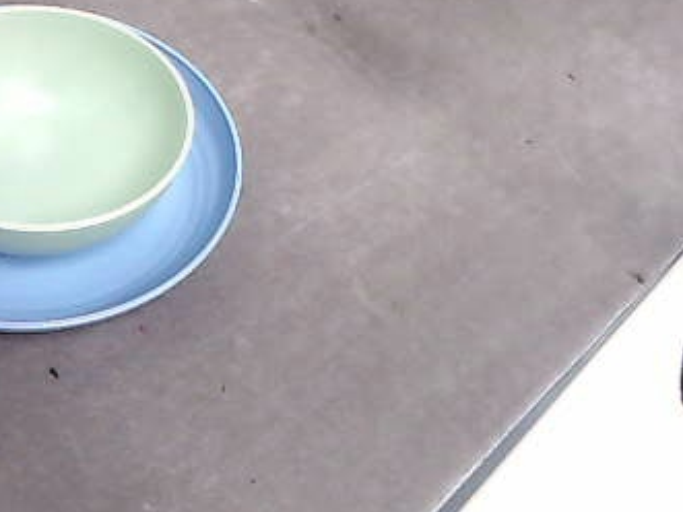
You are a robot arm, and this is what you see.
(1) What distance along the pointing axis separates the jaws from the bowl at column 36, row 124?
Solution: 14.2 inches.
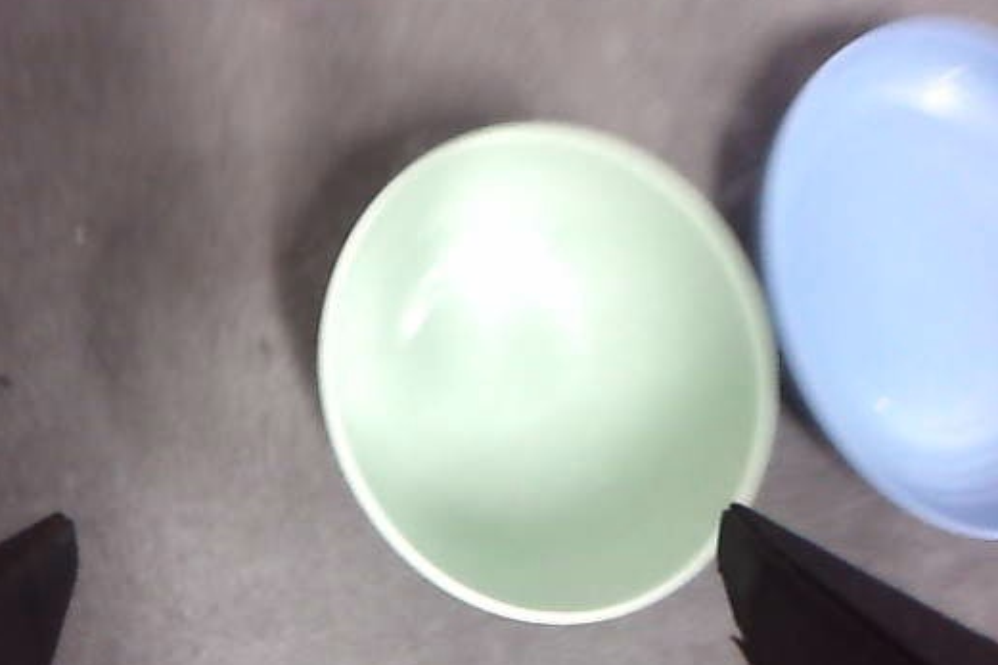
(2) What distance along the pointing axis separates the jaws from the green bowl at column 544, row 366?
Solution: 6.3 inches.
